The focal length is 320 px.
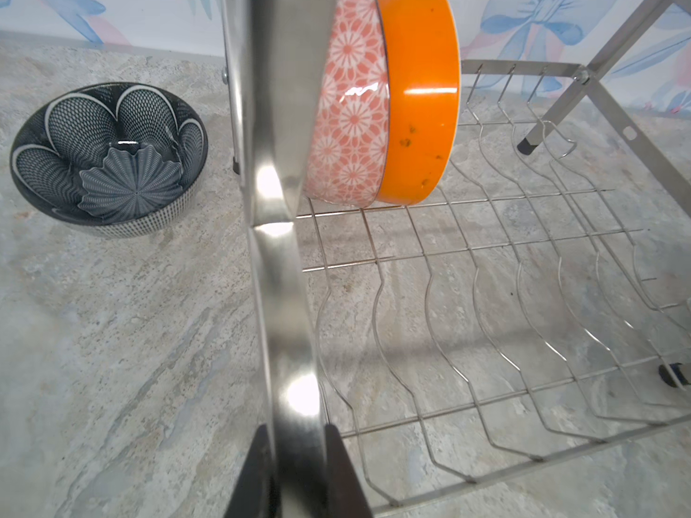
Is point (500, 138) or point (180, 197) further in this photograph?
point (500, 138)

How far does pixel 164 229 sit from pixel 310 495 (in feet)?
0.731

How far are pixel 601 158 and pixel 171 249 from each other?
0.471 m

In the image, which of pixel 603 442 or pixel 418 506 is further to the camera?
pixel 603 442

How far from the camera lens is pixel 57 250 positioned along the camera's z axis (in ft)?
0.658

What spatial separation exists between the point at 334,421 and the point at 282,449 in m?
0.150

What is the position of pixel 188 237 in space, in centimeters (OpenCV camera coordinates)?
(-12.3, -1.5, 23.1)

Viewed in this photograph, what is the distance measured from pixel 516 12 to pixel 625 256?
10.69 inches

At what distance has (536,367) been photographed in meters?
0.258

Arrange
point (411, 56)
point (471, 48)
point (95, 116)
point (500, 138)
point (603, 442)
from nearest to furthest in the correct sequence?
point (411, 56) → point (95, 116) → point (603, 442) → point (500, 138) → point (471, 48)

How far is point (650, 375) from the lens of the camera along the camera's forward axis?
0.281 meters

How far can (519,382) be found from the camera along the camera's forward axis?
249mm

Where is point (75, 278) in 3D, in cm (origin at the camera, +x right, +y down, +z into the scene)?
(-18.8, 1.2, 19.6)

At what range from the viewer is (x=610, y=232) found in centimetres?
34.7

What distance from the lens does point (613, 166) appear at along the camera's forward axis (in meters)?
0.405

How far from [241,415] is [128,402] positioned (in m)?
0.068

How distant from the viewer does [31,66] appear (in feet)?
0.876

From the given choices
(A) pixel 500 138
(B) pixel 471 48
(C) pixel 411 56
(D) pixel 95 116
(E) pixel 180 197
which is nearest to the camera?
(C) pixel 411 56

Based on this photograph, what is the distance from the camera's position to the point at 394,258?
10.62 inches

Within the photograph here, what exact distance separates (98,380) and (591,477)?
0.322 m

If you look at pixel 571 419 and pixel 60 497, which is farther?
pixel 571 419

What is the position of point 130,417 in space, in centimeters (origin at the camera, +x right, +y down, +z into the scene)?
(-12.8, 8.8, 17.1)

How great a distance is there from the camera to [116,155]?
223 millimetres
